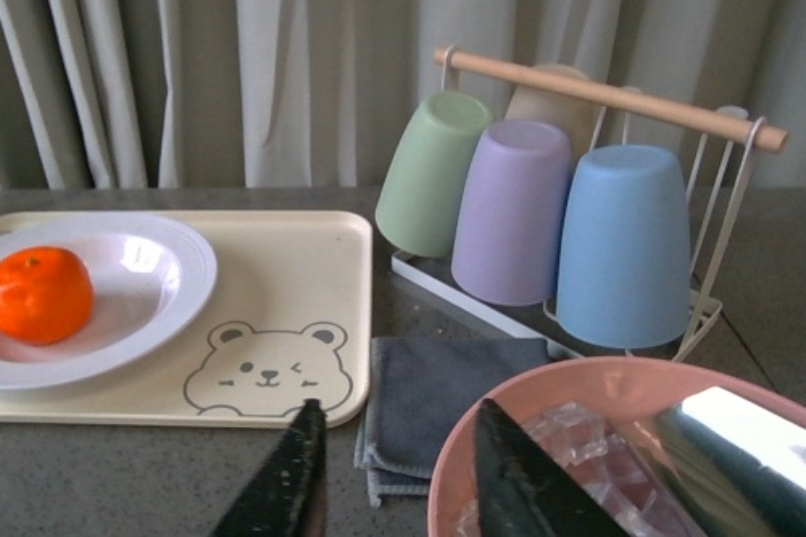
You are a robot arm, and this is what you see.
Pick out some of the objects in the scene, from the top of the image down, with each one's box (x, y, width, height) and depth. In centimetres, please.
- green cup: [376, 90, 117, 168]; 45.6 cm
- purple cup: [451, 119, 120, 187]; 39.6 cm
- blue cup: [556, 145, 134, 205]; 36.2 cm
- gray cloth: [355, 337, 196, 169]; 41.7 cm

